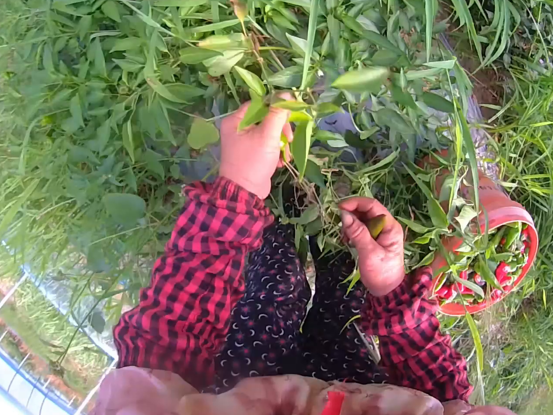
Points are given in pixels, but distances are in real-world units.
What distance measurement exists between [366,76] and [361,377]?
442 mm

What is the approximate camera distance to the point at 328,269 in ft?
1.908

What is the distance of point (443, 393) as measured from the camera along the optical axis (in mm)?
219

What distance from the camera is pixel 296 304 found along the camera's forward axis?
0.464 m

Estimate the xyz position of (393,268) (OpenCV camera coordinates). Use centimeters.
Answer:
(13.3, 6.8, 27.7)

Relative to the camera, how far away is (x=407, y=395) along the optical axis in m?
0.189

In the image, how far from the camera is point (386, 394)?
0.648 ft

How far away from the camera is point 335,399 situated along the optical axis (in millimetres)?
145

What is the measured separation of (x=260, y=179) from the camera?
0.806ft

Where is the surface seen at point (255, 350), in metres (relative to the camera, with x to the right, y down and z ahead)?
(-0.028, 0.223, 0.375)

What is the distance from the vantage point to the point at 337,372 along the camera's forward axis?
395 mm

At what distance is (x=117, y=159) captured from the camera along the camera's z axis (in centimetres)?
37.8

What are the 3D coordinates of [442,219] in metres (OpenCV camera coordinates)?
(0.245, 0.018, 0.339)
